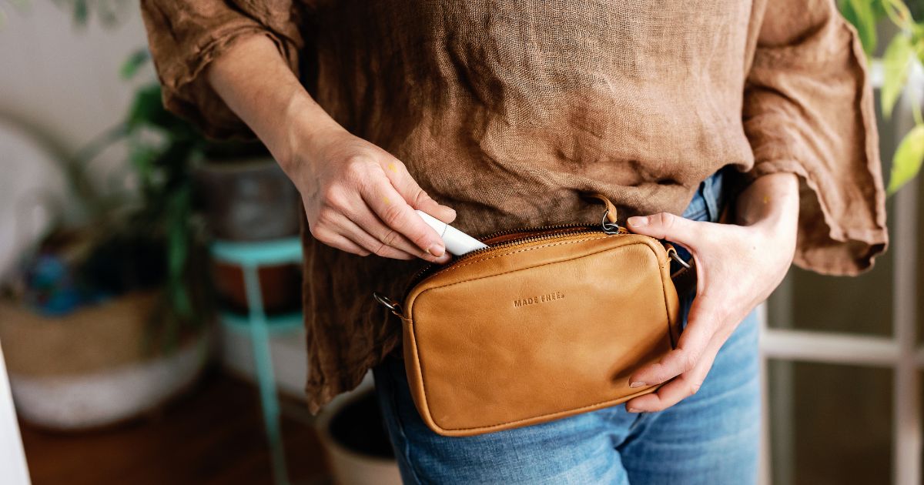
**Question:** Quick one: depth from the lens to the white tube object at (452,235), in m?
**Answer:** about 0.688 m

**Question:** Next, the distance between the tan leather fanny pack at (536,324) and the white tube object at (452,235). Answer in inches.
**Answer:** about 3.3 in

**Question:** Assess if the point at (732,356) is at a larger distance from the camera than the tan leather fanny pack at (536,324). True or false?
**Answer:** true

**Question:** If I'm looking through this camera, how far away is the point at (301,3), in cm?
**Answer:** about 75.6 cm

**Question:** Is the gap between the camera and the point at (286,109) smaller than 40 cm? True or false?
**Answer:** false

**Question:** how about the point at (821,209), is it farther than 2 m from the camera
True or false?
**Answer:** false

